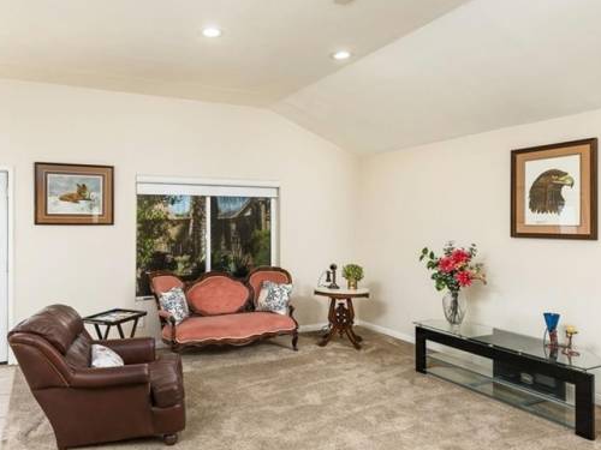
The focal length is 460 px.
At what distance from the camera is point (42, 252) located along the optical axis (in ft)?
15.2

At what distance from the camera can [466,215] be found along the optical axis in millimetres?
5294

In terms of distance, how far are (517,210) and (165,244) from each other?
3833 millimetres

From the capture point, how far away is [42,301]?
464 cm

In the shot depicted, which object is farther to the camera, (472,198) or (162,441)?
(472,198)

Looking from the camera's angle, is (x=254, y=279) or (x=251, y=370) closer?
(x=251, y=370)

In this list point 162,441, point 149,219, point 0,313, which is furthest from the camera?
point 149,219

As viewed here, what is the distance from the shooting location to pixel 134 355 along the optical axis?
3.65 metres

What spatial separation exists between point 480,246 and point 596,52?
2159 mm

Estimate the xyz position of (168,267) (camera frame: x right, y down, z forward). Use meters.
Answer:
(-1.65, 0.53, 5.55)

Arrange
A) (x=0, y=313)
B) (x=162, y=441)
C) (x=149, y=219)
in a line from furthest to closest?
(x=149, y=219) → (x=0, y=313) → (x=162, y=441)

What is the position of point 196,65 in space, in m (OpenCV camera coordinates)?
(-1.01, -1.54, 4.30)

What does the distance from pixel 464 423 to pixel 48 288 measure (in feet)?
13.6

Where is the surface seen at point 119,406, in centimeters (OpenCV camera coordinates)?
(-118, 118, 285)

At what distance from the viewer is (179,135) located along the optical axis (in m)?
5.47

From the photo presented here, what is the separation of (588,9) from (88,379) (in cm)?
394

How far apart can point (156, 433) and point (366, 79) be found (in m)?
3.75

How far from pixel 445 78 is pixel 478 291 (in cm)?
223

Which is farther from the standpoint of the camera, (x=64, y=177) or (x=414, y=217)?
(x=414, y=217)

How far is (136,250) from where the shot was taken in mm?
5228

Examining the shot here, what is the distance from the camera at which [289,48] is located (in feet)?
13.2

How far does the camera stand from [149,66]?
4.28 m

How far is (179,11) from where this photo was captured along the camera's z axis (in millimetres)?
3200
